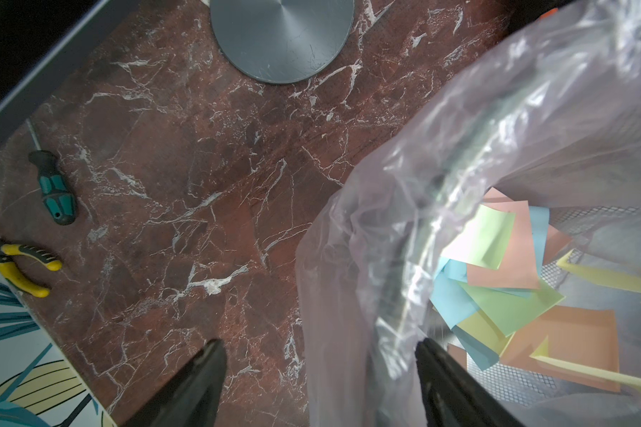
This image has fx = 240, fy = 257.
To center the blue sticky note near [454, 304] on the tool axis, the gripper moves 13.3 cm to the right and 9.5 cm down.
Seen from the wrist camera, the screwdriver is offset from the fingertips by 35.0 cm to the left.
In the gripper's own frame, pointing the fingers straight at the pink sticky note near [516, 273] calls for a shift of 16.9 cm to the right and 4.9 cm down.
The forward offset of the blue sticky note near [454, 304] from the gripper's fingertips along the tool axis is 11.0 cm.
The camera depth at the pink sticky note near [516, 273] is 20.6 cm.
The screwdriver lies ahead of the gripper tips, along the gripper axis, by 23.0 cm.
